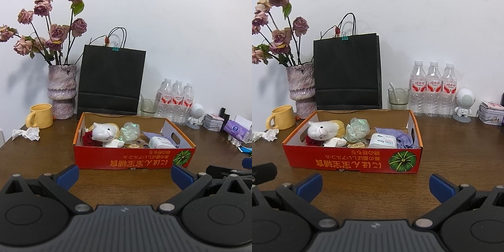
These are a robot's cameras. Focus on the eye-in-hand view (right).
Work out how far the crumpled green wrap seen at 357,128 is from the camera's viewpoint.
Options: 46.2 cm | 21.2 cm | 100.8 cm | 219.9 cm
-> 46.2 cm
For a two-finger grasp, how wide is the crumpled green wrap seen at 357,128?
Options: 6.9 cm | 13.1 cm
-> 6.9 cm
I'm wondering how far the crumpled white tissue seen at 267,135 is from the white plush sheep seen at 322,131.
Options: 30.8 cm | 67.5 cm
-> 30.8 cm
